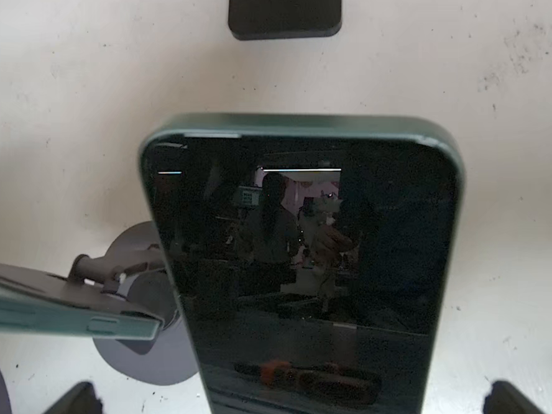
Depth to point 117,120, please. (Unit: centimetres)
27
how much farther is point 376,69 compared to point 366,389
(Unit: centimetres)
11
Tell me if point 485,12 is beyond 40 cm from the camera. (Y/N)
N
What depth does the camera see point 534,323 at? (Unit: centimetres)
22
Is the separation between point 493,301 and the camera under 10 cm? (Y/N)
N
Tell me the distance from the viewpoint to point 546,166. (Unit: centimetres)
22
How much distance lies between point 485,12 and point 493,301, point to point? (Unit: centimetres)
16
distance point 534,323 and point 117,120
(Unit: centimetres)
27
